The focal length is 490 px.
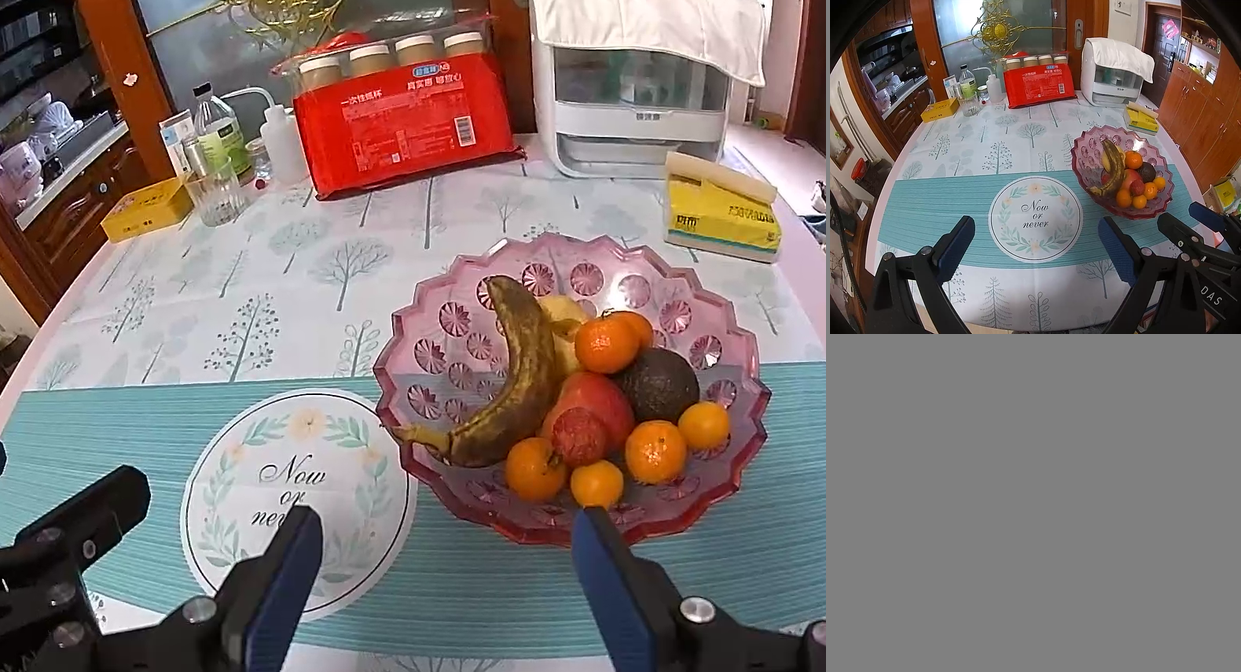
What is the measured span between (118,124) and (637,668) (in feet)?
7.22

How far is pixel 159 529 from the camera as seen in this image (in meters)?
0.34

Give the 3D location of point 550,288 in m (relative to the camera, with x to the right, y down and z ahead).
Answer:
(0.117, -0.042, 0.401)

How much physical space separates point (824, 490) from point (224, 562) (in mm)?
470

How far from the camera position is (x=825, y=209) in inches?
62.63

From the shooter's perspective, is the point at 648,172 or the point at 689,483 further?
the point at 648,172

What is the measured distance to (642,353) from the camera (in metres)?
0.30

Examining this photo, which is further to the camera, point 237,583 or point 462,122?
point 462,122

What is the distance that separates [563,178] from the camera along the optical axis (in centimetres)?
60.0

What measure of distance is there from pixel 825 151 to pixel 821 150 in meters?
0.05

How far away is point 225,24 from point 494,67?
47.2 centimetres

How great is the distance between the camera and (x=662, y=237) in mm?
487

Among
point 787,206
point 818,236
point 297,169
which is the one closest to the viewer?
point 787,206

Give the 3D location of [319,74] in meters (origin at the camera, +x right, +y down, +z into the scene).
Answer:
(-0.129, -0.353, 0.571)

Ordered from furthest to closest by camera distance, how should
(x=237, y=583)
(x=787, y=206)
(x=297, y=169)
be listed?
(x=297, y=169), (x=787, y=206), (x=237, y=583)

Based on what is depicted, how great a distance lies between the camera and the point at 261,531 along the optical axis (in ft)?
1.08

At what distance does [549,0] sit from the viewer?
42.0cm

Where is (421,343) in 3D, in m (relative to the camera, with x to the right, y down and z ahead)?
(0.006, 0.006, 0.362)

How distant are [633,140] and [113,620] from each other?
760 mm

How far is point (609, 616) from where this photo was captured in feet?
0.26

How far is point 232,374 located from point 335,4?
1.957 feet

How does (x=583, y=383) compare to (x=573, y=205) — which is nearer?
(x=583, y=383)

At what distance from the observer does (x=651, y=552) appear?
26.5cm
